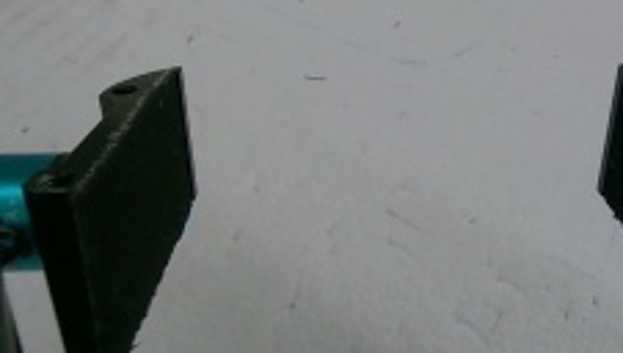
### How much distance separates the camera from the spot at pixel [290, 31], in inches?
Roughly 9.4 in from the viewpoint.

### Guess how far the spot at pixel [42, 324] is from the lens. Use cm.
Close to 16.5 cm.

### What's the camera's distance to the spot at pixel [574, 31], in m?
I'd say 0.243 m.

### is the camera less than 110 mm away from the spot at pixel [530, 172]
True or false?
False

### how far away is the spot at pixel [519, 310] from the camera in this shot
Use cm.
That's 16.8 cm.

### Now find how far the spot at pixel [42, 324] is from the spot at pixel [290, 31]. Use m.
Somewhere around 0.138 m.

